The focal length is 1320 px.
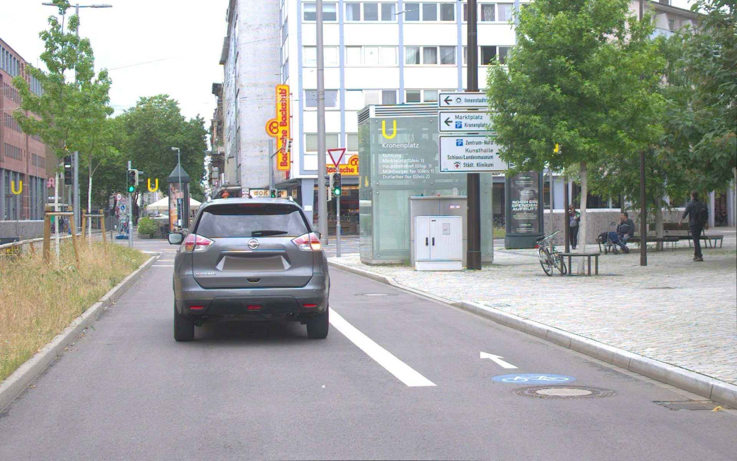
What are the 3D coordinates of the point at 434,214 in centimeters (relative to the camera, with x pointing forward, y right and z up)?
(3503, 183, 31)

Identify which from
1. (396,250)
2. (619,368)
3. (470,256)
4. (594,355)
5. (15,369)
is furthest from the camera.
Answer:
(396,250)

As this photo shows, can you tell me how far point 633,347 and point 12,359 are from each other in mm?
6289

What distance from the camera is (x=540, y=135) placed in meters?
29.2

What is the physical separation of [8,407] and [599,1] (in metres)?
21.9

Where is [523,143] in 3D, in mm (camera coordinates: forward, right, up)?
(29741, 3562, 1836)

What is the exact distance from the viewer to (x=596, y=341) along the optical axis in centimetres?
1448

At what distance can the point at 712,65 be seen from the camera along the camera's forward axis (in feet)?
112

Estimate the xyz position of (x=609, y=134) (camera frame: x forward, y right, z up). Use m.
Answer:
(29.06, 5.37, 2.00)

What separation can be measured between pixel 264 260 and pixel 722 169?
66.6 ft

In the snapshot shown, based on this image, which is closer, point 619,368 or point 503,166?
point 619,368

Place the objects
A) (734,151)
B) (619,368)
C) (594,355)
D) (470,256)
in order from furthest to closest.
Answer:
(470,256)
(734,151)
(594,355)
(619,368)

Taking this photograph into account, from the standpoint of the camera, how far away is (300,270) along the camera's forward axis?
14.5 meters

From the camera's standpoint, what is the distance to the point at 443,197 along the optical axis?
36206mm

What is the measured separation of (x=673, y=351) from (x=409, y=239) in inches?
898

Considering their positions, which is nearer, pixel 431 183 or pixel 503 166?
pixel 503 166

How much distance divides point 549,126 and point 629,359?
16.0m

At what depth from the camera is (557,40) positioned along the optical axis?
28.4 metres

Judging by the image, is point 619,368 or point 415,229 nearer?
point 619,368

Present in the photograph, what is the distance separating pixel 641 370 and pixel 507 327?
18.0 feet

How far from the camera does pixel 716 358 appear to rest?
12.6 m

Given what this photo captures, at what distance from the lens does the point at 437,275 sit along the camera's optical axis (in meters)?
30.9

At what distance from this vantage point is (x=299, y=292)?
47.3 feet
